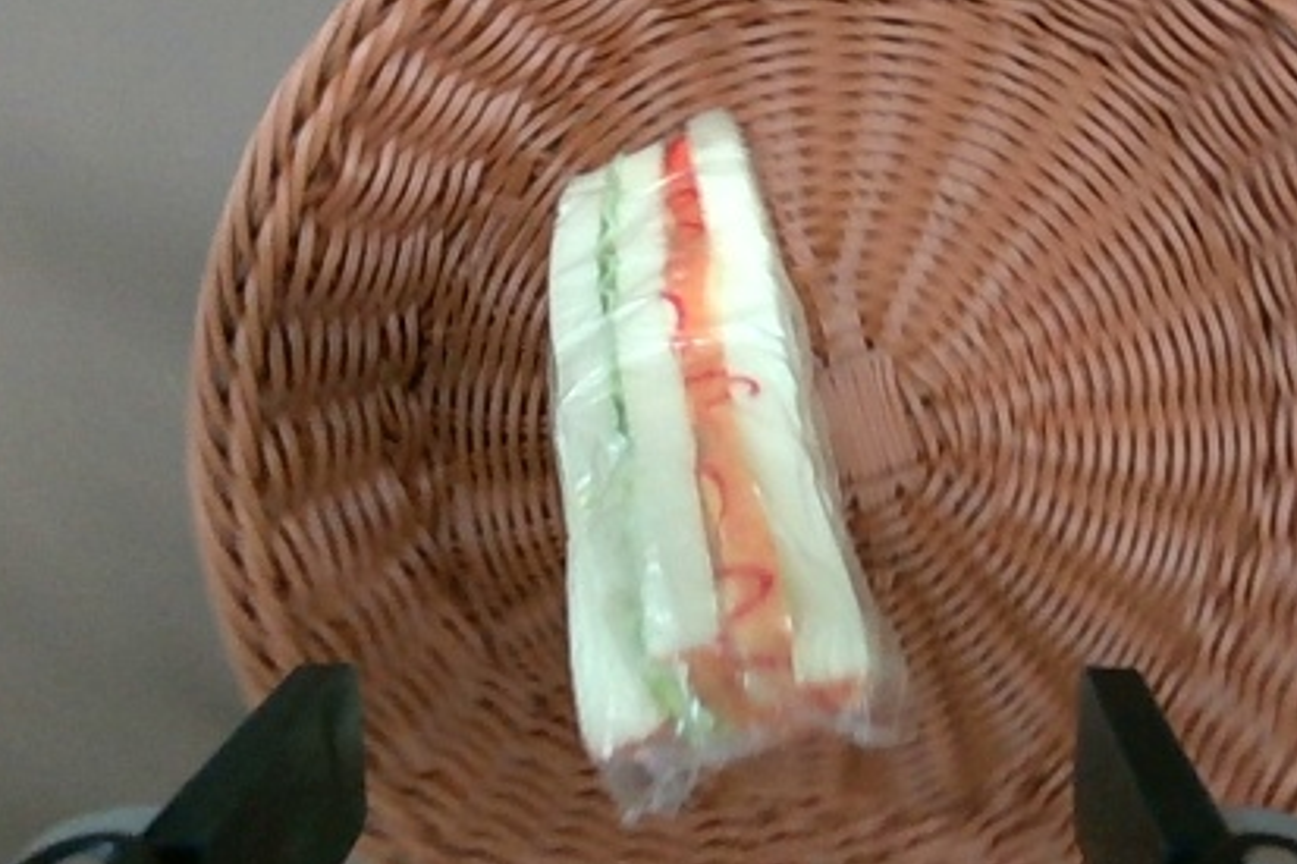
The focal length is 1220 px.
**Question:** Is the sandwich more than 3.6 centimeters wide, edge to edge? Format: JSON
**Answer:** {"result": true}

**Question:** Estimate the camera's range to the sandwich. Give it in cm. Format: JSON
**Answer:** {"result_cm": 22.1}

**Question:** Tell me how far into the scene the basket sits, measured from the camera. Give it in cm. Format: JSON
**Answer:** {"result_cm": 30.7}

